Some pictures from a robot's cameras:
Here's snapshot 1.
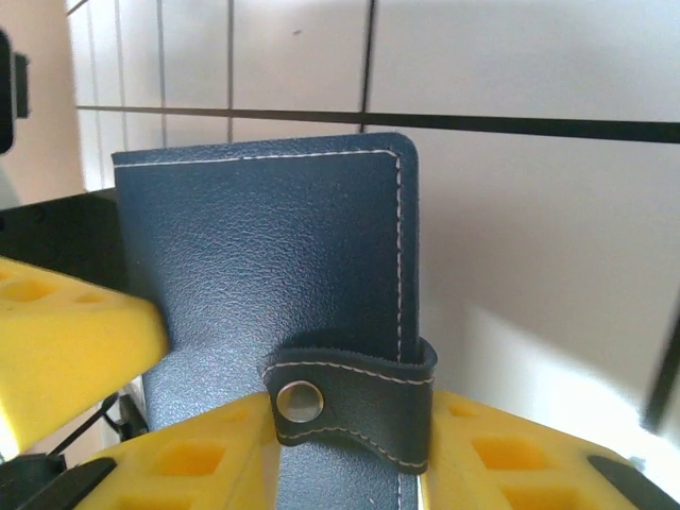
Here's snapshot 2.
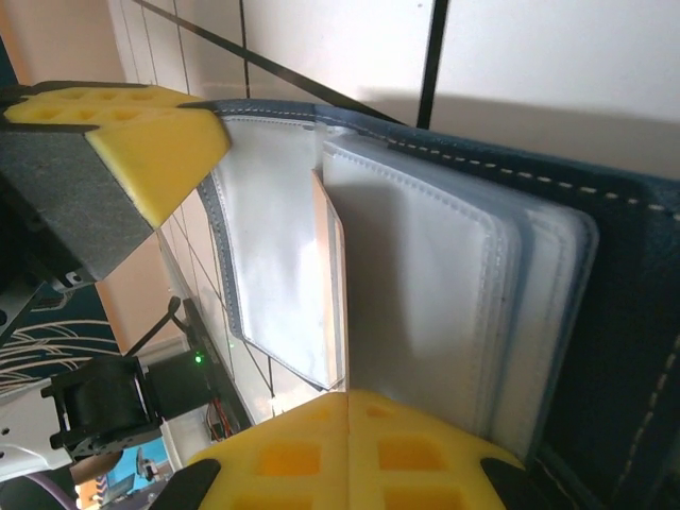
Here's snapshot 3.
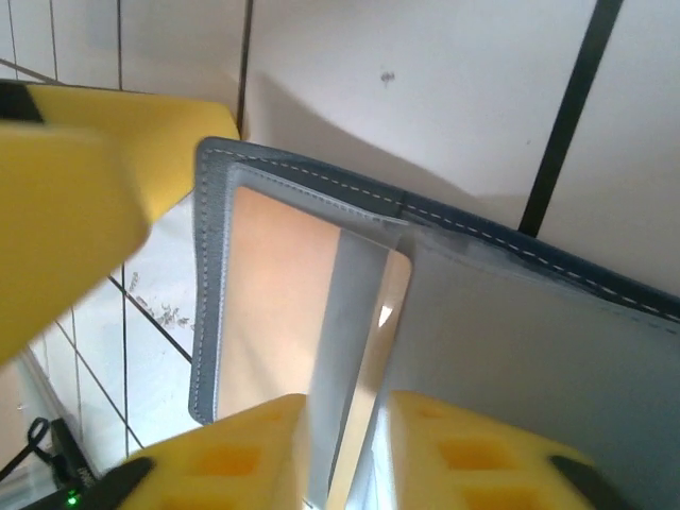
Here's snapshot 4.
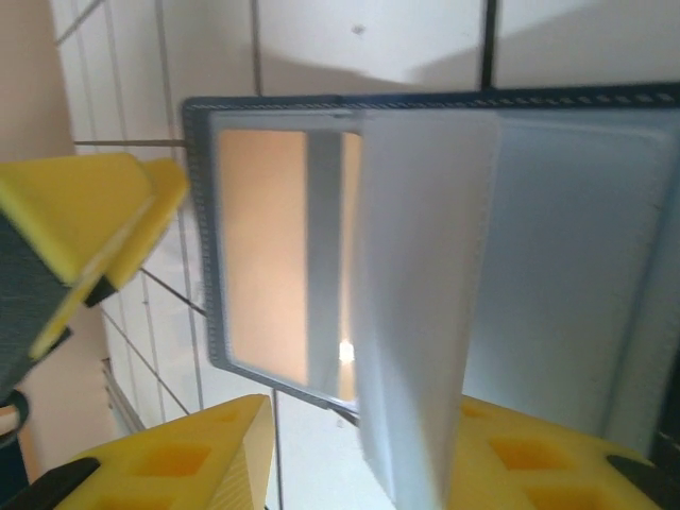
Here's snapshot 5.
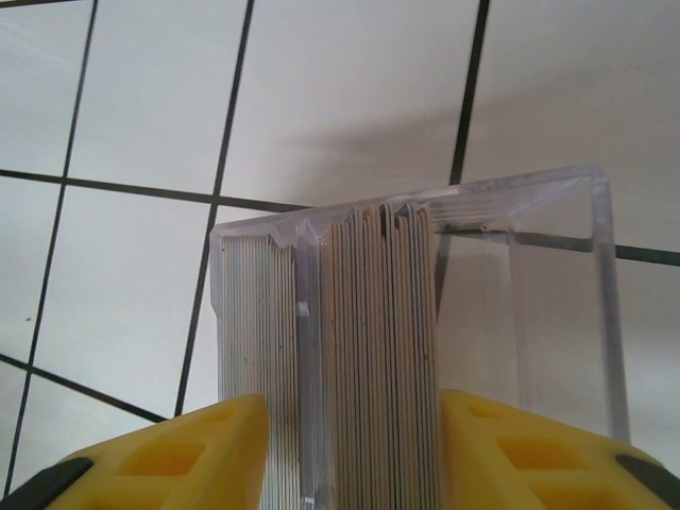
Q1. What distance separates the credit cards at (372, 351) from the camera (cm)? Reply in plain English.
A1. The camera is 8.2 cm from the credit cards at (372, 351).

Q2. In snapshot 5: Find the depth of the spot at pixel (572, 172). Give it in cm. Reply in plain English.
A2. Roughly 13.0 cm from the viewpoint.

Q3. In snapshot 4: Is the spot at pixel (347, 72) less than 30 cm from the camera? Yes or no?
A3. Yes.

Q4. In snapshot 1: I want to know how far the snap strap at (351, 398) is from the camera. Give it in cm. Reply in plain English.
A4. Maybe 8.0 cm.

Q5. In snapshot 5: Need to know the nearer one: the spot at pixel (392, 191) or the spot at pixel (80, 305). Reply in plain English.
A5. The spot at pixel (392, 191), it seems.

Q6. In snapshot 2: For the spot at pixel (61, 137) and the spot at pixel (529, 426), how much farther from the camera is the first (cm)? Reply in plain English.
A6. The spot at pixel (61, 137) is 5.3 cm farther back.

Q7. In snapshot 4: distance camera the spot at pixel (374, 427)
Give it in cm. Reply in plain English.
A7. About 11.7 cm.

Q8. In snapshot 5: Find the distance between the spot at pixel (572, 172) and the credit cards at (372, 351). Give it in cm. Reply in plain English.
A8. It's about 9.3 cm.

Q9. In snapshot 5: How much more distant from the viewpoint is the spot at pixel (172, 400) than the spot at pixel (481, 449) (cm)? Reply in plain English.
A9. My estimate is 11.8 cm.

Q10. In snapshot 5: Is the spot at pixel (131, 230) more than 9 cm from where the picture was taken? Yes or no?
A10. Yes.

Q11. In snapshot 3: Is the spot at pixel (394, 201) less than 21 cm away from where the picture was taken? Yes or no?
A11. Yes.

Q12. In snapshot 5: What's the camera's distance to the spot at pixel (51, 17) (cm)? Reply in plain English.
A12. Looks like 23.2 cm.

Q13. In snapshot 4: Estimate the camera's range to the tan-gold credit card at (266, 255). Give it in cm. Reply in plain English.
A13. Maybe 14.0 cm.

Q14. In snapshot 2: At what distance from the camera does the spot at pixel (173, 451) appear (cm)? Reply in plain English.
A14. It's about 79.1 cm away.

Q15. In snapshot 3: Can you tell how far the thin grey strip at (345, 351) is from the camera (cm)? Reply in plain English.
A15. 10.7 cm from the camera.

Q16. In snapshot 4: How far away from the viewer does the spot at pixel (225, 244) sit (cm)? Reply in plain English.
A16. 15.0 cm, roughly.

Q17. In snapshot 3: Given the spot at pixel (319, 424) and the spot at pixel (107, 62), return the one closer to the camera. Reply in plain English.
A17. The spot at pixel (319, 424).

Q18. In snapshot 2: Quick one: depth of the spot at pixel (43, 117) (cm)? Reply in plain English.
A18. Around 13.3 cm.

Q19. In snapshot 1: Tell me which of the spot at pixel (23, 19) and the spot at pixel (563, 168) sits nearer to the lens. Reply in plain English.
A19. the spot at pixel (563, 168)

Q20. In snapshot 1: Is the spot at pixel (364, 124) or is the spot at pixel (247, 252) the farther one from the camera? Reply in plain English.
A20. the spot at pixel (364, 124)

